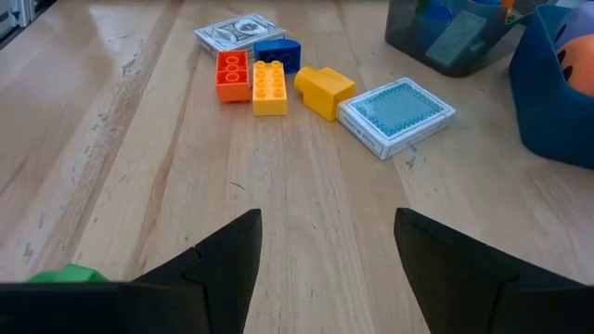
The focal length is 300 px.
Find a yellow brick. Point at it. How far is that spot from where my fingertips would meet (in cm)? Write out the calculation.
Where the fingertips would meet: at (327, 219), depth ≈ 10.9 cm
Yellow brick: at (269, 100), depth ≈ 27.9 cm
Forward = object depth - fingertip depth = 27.9 - 10.9 = 17.0 cm
Right of the fingertips ≈ -3.7 cm
Down from the fingertips ≈ -8.1 cm
Total distance = √(forward² + right² + down²) = √(17.0² + (-3.7)² + (-8.1)²) = 19.2 cm
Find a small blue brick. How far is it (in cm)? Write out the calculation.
Position in the image: (281, 50)
Edge pixels: (254, 56), (300, 56)
Apparent size = 300 - 254 = 46 px
Physical size ≈ 5.0 cm
Depth = focal length × physical size / apparent size = 300 × 5.0 / 46 = 32.6 cm
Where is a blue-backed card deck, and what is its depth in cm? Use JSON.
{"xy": [396, 114], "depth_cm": 27.2}
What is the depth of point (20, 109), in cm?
28.5
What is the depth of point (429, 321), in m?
0.08
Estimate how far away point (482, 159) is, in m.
0.27
